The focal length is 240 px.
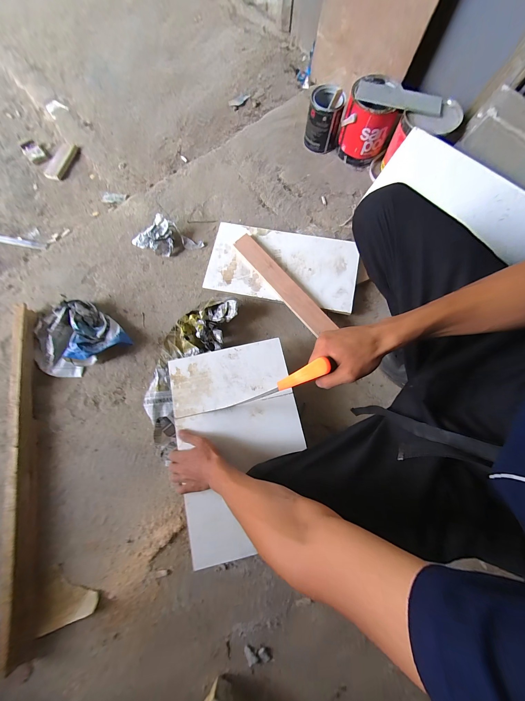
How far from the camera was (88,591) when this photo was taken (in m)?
0.532

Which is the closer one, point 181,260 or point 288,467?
point 288,467

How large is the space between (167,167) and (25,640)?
1316 mm

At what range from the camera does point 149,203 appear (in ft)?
2.514

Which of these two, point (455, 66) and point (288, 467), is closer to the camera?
point (288, 467)

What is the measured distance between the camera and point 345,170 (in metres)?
0.814

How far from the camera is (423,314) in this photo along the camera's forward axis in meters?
0.291

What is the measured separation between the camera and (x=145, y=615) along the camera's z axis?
20.35 inches

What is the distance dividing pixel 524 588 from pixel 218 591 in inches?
23.94

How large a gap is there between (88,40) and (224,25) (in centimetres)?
58.2

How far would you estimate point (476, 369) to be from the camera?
368 mm

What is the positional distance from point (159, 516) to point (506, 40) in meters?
1.787

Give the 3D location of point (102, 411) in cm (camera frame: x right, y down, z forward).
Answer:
(-42.0, 16.0, 61.8)

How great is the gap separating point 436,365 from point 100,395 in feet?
2.503

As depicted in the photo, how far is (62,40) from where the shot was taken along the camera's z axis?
39.11 inches

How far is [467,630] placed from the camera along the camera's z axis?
0.134 m

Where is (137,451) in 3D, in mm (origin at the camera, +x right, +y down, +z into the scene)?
(-314, 254, 594)

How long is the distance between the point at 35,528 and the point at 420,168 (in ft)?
4.450

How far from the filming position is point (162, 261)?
0.718m

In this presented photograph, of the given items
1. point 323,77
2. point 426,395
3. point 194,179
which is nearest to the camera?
point 426,395

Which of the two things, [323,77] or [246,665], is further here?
[323,77]

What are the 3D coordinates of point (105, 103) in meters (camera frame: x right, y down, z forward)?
(-0.599, -0.942, 0.898)

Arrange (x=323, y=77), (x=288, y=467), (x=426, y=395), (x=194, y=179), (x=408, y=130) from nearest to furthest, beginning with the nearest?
(x=426, y=395), (x=288, y=467), (x=408, y=130), (x=194, y=179), (x=323, y=77)
